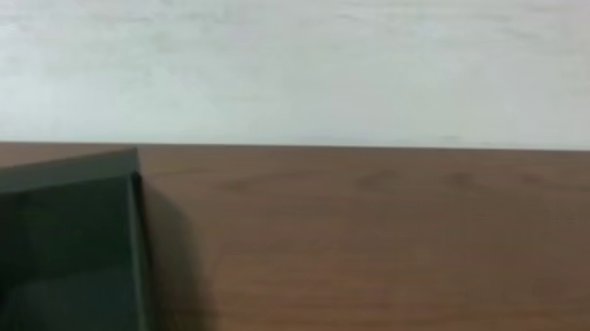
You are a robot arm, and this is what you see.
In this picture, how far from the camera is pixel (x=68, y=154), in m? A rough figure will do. 0.63
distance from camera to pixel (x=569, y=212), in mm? 465
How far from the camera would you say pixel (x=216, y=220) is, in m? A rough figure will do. 0.48
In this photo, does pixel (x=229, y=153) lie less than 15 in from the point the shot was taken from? no
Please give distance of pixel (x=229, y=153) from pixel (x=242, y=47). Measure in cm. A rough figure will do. 12
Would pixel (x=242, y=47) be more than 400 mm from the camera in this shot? yes
